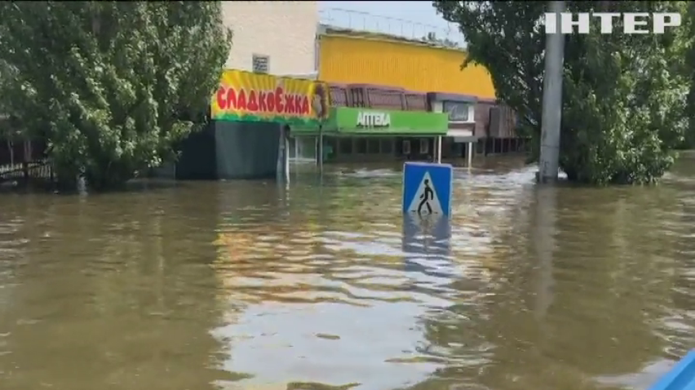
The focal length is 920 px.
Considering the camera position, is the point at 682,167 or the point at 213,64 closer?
the point at 213,64

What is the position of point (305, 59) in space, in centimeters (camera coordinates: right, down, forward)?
(-160, -519, 3509)

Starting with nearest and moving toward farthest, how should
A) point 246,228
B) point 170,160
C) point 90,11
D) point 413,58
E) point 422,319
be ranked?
point 422,319 < point 246,228 < point 90,11 < point 170,160 < point 413,58

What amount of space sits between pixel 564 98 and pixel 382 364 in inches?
718

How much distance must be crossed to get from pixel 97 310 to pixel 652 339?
4.23 meters

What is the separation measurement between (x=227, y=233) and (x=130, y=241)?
138cm

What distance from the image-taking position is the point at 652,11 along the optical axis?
22.5 metres

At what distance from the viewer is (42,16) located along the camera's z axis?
17922 millimetres

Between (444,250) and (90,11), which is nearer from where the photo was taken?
(444,250)

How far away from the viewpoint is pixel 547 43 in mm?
23016

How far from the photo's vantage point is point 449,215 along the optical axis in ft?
45.6

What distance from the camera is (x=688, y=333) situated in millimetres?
6742

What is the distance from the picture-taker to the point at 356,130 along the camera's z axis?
26469 mm

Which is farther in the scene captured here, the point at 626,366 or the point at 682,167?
the point at 682,167

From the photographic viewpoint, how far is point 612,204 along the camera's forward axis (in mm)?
17562

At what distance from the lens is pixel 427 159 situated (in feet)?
128

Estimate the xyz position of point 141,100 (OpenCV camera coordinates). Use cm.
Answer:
(-418, -191, 1862)

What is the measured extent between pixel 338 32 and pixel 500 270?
1092 inches

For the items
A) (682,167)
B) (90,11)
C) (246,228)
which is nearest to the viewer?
(246,228)

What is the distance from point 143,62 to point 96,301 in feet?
38.3

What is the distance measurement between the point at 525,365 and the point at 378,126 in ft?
72.8

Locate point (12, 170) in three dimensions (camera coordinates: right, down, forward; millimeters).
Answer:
(-7802, -561, 21406)

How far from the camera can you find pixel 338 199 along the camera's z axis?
58.4 feet
